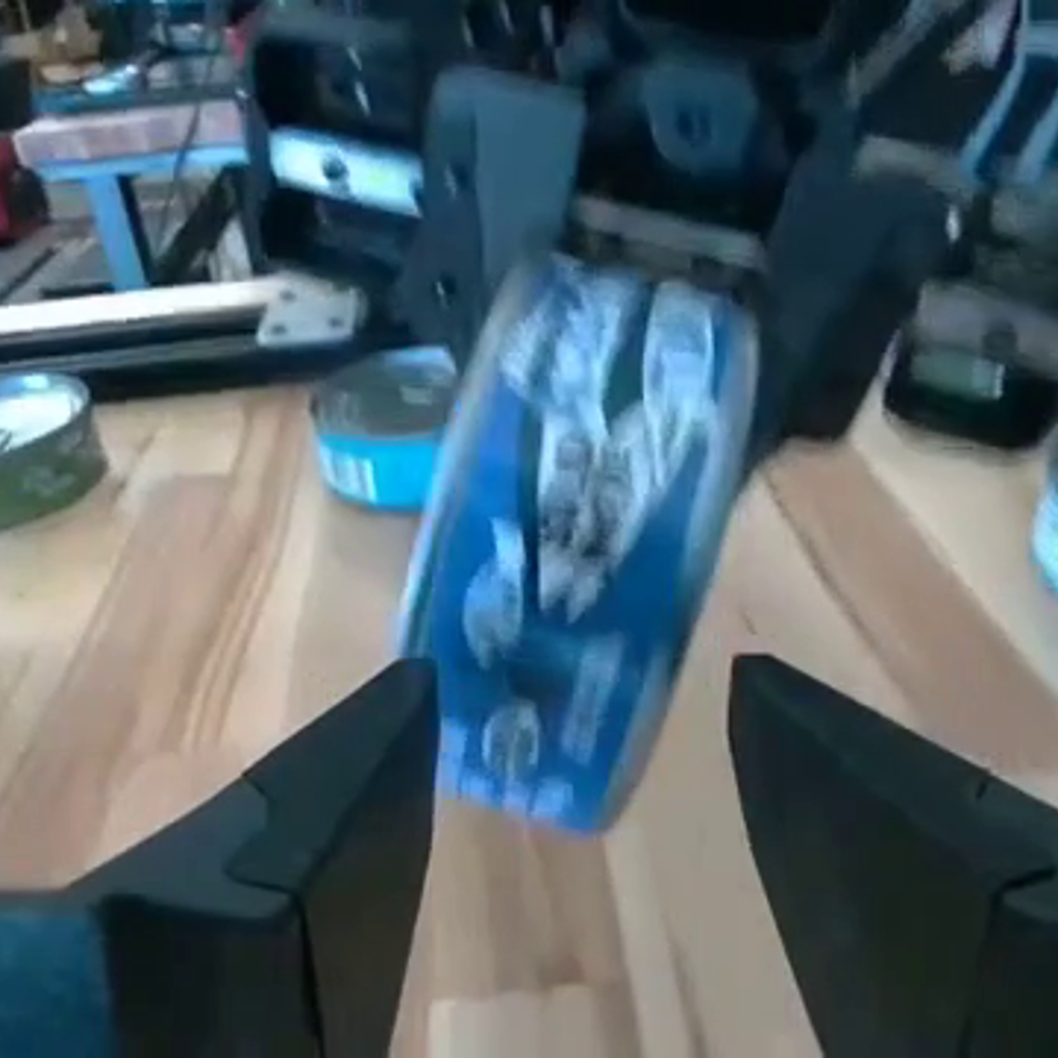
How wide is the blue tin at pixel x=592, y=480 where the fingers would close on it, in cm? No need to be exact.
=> around 4 centimeters
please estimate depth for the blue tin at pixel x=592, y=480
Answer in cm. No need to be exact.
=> around 12 centimeters
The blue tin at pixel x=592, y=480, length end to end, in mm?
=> around 71 millimeters
